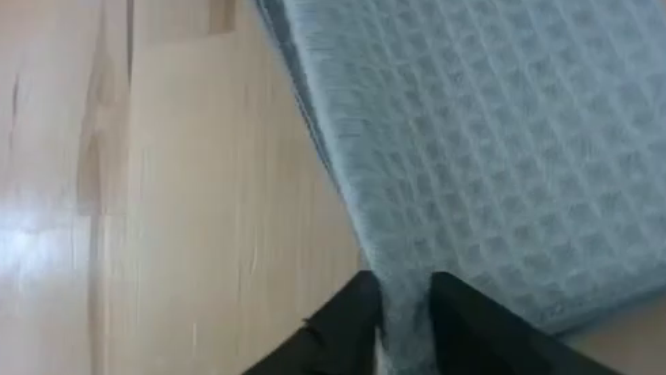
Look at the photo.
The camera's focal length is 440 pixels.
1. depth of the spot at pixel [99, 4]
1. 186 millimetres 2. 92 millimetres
1
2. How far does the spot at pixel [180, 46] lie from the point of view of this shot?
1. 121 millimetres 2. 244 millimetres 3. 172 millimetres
3
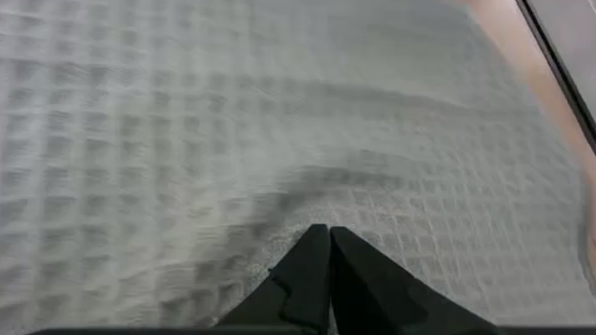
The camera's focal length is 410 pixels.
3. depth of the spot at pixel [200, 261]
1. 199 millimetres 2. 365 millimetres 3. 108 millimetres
3
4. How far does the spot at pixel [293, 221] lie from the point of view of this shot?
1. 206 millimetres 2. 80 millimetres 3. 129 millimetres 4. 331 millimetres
3
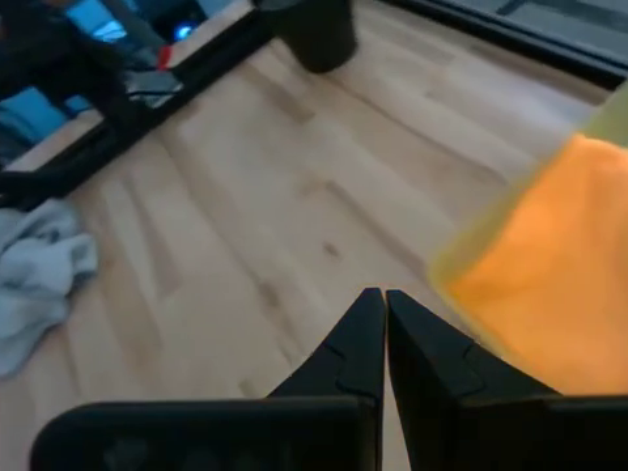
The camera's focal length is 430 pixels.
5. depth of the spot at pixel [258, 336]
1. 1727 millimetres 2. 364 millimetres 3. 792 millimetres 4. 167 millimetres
2
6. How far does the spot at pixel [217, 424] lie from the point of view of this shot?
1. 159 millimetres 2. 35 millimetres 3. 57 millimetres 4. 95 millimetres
2
